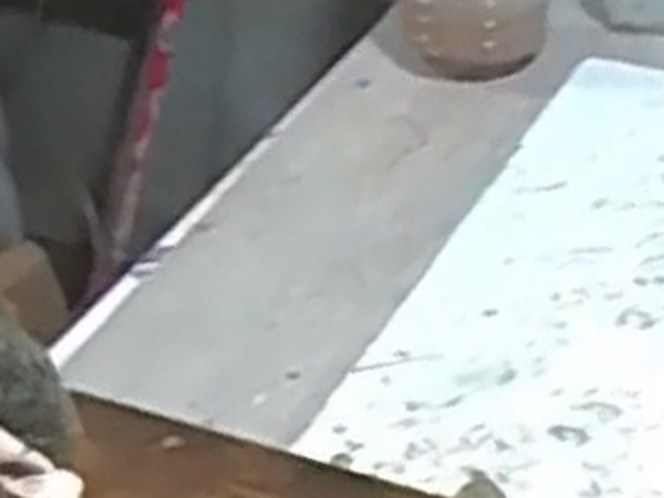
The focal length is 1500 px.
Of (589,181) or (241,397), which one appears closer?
(241,397)

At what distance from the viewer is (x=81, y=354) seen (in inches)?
31.77

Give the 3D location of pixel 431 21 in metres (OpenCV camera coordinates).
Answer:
(0.066, -0.152, 0.996)

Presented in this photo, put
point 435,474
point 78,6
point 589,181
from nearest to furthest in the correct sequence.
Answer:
point 435,474, point 589,181, point 78,6

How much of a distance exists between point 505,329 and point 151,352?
18.4cm

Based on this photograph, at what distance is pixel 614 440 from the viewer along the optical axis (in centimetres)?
71.0

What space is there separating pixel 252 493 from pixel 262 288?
170mm

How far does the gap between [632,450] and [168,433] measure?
0.713 feet

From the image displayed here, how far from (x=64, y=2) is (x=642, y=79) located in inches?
46.50

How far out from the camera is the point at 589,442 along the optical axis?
710 millimetres

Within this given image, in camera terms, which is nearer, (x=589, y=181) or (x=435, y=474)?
(x=435, y=474)

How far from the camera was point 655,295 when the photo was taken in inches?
31.52

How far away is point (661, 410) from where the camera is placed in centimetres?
72.6

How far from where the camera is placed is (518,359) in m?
0.76

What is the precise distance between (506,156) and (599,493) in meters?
0.30

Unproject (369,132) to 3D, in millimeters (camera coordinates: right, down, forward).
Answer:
(24, -76, 986)

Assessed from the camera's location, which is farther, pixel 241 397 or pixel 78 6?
pixel 78 6

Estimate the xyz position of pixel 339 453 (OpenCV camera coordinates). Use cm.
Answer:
(0.4, 9.6, 71.7)

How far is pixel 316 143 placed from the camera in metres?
0.99

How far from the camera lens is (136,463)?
2.321ft

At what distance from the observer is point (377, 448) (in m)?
0.72

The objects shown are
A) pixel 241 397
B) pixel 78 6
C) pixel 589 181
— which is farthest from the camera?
pixel 78 6

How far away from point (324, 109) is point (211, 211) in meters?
0.14
